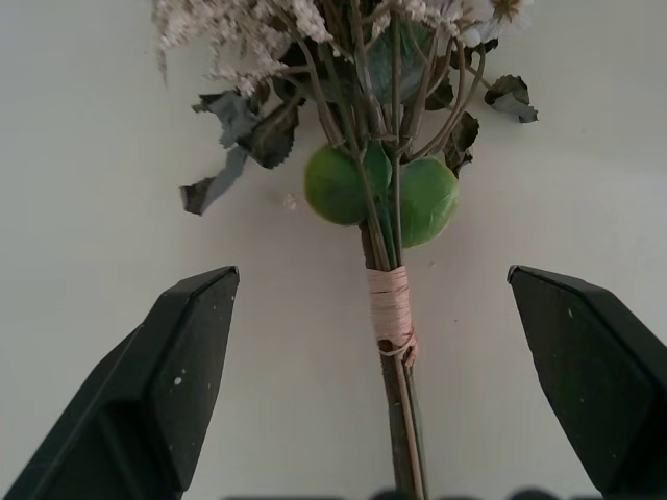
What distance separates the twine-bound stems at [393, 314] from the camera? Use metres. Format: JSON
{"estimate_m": 0.127}

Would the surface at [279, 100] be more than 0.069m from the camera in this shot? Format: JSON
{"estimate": true}

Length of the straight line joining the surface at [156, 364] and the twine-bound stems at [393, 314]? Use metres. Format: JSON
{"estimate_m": 0.079}

